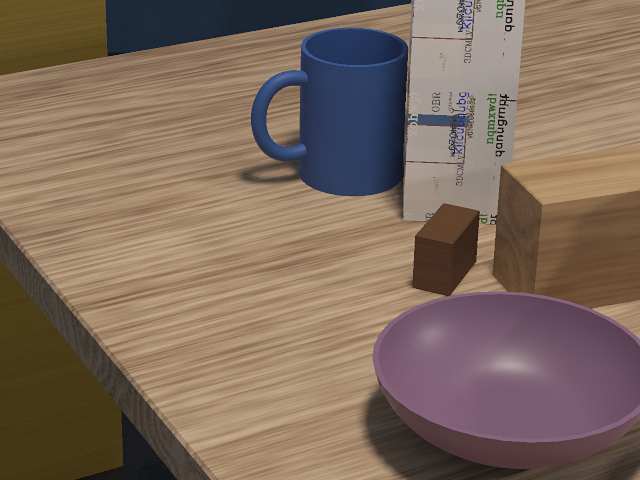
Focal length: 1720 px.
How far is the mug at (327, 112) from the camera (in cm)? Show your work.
Real span ≈ 10.9 cm
Opposite edges: (324, 192), (332, 29)
Span in pixels = √((332 − 324)² + (192 − 29)²) = 163 px
Distance = focal length × real span / span in pixels = 1720 × 10.9 / 163 = 115.0 cm
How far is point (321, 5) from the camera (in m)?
3.482
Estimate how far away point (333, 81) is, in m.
1.092
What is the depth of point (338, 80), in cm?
109.0
